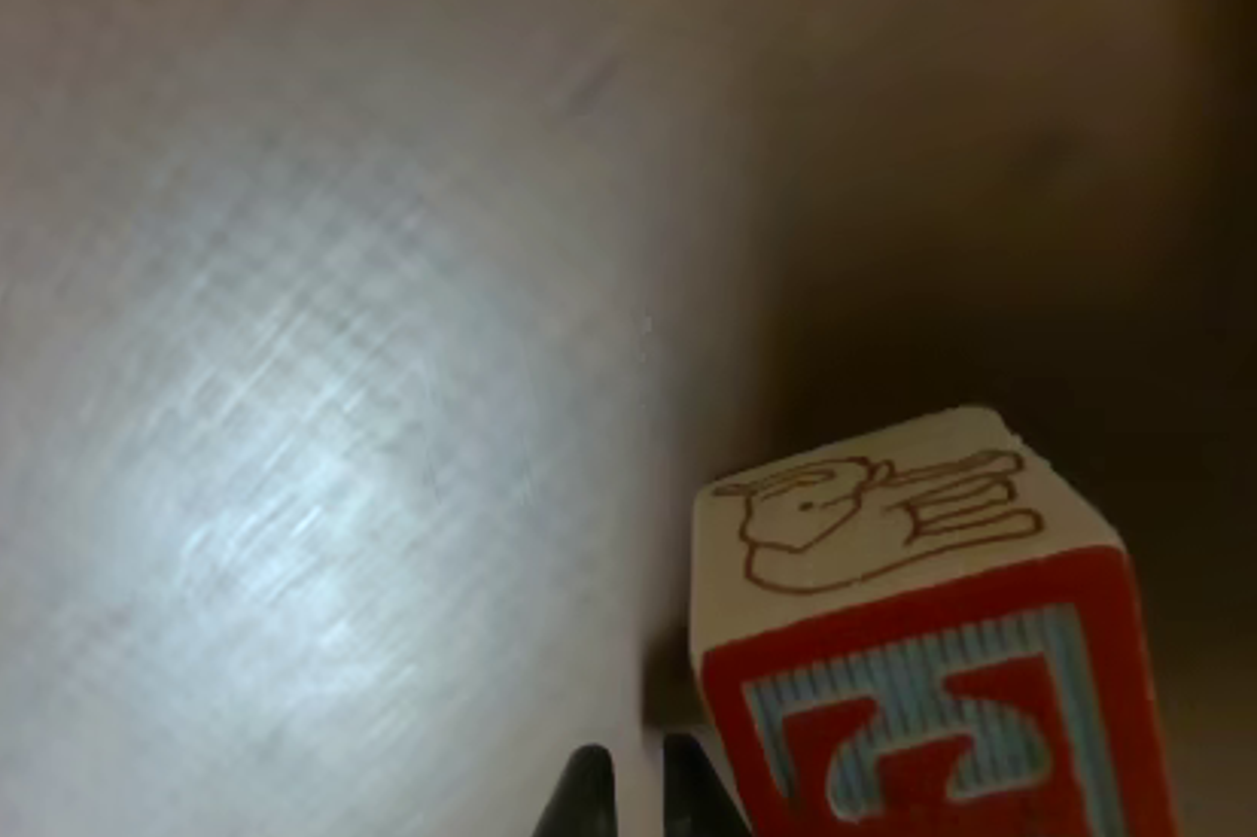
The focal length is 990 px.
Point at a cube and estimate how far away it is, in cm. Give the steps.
Pixel: (917, 637)
Endpoints: (713, 718), (1144, 638)
Span in pixels = sqrt((1144 - 713)^2 + (718 - 638)^2) = 438 px
True span: about 3.0 cm
Distance from the camera = focal length * true span / span in pixels = 990 * 3.0 / 438 = 6.8 cm
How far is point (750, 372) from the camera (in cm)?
9.1
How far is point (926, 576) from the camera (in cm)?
6.8
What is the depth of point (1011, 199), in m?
0.083
